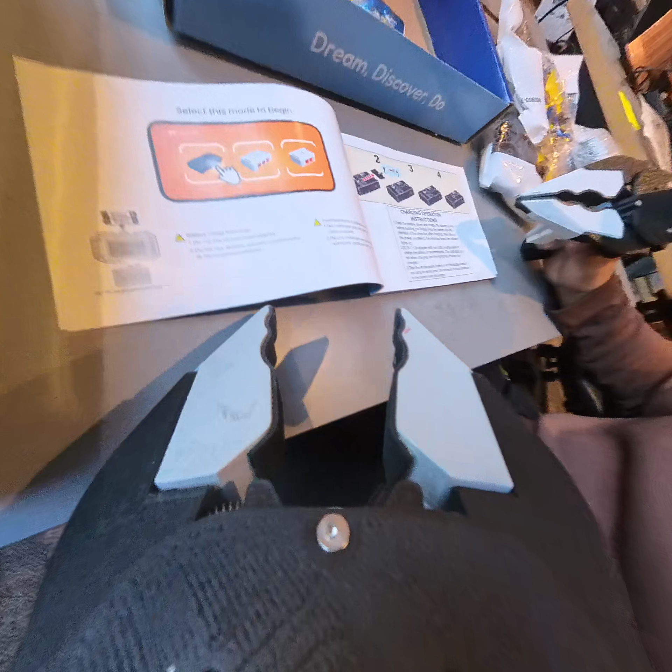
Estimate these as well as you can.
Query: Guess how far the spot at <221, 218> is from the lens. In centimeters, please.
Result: 14.3 centimeters
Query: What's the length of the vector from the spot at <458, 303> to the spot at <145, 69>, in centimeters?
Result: 27.7 centimeters
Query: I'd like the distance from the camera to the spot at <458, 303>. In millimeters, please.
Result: 272 millimeters
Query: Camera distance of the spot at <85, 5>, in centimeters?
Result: 14.6 centimeters
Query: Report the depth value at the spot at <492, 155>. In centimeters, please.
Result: 33.1 centimeters
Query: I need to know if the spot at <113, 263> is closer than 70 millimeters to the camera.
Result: no
